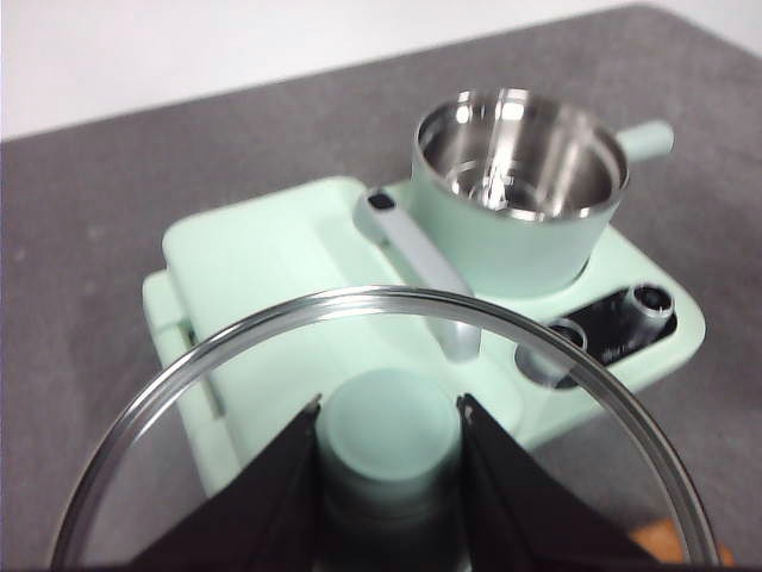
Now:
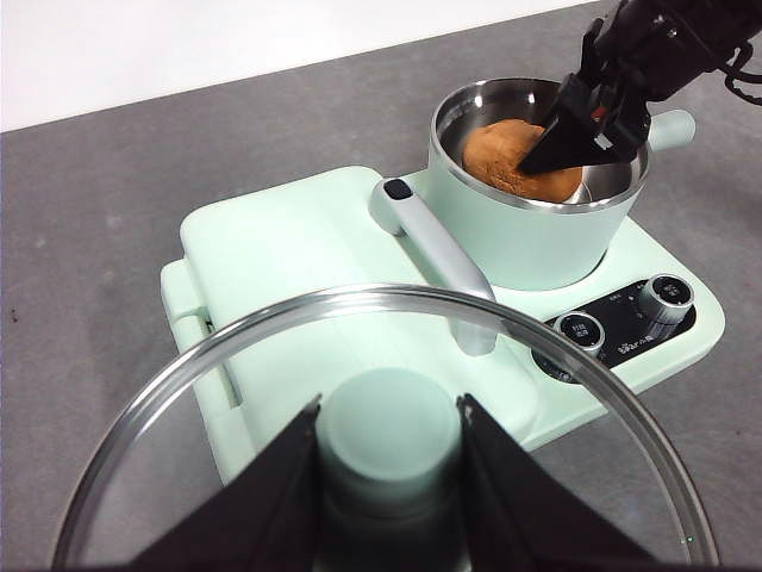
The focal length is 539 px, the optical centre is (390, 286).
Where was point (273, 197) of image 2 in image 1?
[257, 207]
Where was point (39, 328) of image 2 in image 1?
[19, 341]
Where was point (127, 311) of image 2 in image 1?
[109, 323]
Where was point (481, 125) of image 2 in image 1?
[463, 138]
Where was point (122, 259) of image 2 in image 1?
[103, 270]
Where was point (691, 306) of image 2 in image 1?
[672, 313]
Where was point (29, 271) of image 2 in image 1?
[8, 283]
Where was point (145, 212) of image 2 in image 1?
[128, 224]
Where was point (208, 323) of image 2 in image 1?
[191, 334]
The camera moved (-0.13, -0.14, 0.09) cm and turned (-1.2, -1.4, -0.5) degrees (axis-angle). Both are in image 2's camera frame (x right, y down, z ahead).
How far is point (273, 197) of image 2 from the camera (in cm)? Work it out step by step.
Same point in image 1: (257, 207)
Lens distortion: small
Corrected for the turn = (257, 207) rotated by (1.2, 1.4, 0.5) degrees = (271, 195)
Parallax in x = 271 - 273 = -2 px, too small to triangulate
Depth by eye: about 42.1 cm
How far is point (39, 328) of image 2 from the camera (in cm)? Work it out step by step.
Same point in image 1: (19, 341)
Lens distortion: small
Corrected for the turn = (19, 341) rotated by (1.2, 1.4, 0.5) degrees = (38, 326)
Parallax in y = 326 - 328 = -2 px, too small to triangulate
Depth by eye: about 43.5 cm
